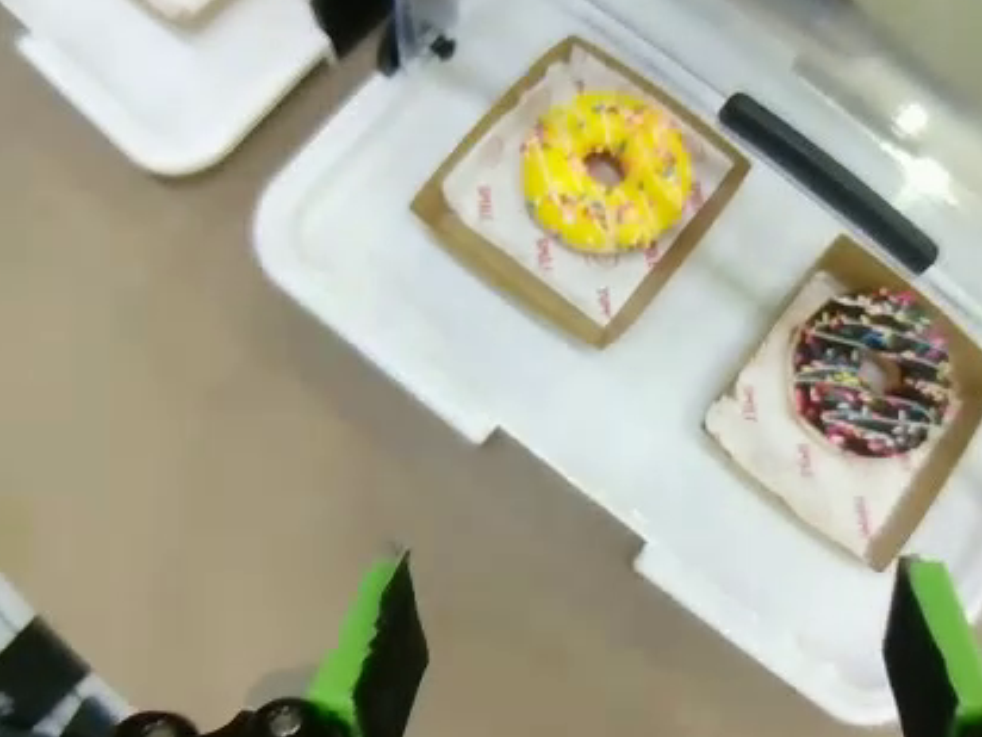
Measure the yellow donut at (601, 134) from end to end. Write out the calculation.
Physical span ≈ 9.2 cm
Edges: (523, 172), (690, 172)
Span in pixels = 690 - 523 = 167 px
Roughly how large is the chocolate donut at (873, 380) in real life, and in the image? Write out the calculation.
Physical span ≈ 9.0 cm
Edges: (861, 294), (881, 457)
Span in pixels = sqrt((881 - 861)^2 + (457 - 294)^2) = 164 px
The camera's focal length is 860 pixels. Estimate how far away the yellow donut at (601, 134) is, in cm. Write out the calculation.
Depth = focal length * physical span / span in pixels = 860 * 9.2 / 167 = 47.4 cm
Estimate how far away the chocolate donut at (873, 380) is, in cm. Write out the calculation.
Depth = focal length * physical span / span in pixels = 860 * 9.0 / 164 = 47.2 cm
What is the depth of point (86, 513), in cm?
42.0
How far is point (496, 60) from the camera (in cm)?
48.1
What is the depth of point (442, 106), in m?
0.47
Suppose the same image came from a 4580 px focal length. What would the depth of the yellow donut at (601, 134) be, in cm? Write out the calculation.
Depth = focal length * physical span / span in pixels = 4580 * 9.2 / 167 = 252.3 cm
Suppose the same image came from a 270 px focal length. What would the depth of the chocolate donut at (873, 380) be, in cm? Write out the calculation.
Depth = focal length * physical span / span in pixels = 270 * 9.0 / 164 = 14.8 cm
